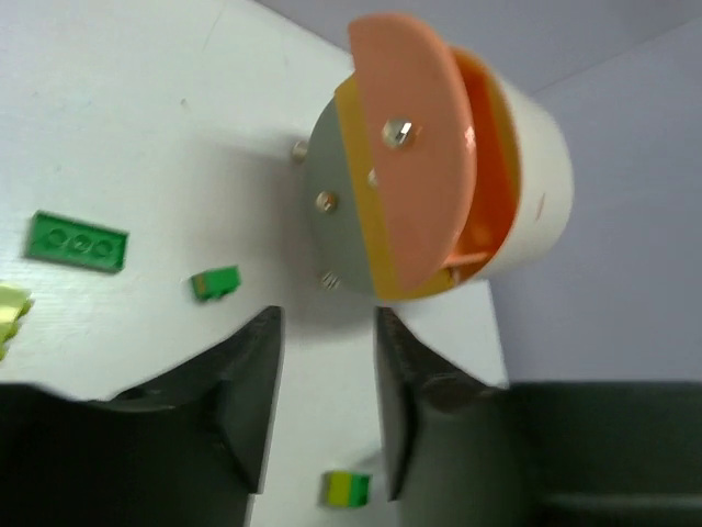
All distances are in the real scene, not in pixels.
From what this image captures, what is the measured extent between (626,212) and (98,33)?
0.782m

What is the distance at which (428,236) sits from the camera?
0.302 metres

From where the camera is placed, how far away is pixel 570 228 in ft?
2.548

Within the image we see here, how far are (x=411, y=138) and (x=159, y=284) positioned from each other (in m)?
0.239

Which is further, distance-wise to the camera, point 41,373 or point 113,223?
point 113,223

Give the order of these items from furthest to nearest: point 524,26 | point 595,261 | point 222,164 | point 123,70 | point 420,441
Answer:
point 595,261, point 524,26, point 222,164, point 123,70, point 420,441

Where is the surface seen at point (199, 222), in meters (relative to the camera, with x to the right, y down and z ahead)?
(-0.135, -0.043, 0.405)

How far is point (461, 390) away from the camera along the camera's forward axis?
0.077m

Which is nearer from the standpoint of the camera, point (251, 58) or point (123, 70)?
point (123, 70)

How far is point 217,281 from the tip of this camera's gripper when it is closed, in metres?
0.246

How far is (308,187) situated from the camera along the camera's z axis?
49.1cm

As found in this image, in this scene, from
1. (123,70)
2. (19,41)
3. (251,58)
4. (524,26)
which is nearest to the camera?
(19,41)

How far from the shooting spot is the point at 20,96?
0.320 metres

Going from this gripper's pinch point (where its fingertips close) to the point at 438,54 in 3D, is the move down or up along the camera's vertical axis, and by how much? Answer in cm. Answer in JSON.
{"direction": "up", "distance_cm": 16.0}

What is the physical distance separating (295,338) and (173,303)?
0.449ft

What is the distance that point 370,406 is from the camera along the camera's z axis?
0.518 m

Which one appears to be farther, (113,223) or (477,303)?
(477,303)

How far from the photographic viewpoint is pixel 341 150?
0.446 m

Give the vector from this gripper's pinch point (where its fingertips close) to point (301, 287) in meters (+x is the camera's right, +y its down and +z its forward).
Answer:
(-0.041, 0.005, 0.329)

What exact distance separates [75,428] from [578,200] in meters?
0.866

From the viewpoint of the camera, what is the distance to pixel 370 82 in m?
0.327

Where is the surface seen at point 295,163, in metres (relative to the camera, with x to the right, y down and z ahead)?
(-0.056, -0.124, 0.513)

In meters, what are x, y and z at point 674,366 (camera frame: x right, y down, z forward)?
(0.522, 0.155, 0.671)

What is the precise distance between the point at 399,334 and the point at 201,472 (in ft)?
0.199

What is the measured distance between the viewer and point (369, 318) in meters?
0.550

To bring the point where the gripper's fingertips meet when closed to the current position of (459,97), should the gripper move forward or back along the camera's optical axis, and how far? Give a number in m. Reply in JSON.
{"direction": "forward", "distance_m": 0.131}

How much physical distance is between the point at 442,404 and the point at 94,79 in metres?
0.414
